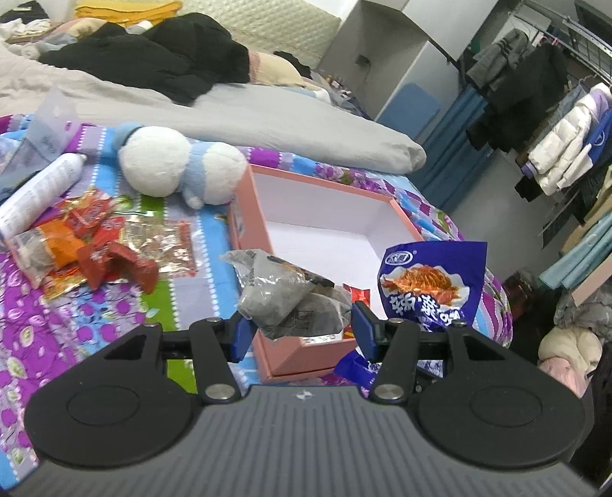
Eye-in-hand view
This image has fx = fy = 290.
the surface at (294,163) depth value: 66 cm
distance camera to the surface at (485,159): 196 cm
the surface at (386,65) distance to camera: 182 cm
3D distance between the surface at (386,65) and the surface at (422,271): 214 cm
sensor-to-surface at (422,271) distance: 24 cm
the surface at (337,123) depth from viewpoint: 96 cm
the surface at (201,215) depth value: 47 cm
